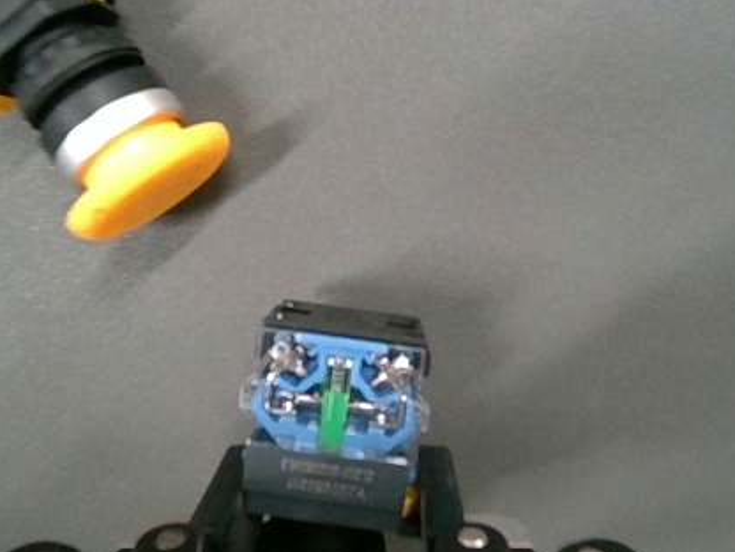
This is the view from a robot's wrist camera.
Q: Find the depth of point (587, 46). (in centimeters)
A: 15.8 cm.
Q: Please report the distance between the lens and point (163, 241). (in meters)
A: 0.168 m.
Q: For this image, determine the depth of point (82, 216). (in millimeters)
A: 134 mm.
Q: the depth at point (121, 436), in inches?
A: 7.0 in.
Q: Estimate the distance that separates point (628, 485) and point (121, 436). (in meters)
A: 0.131 m.
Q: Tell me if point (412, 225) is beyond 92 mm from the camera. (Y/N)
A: Y.
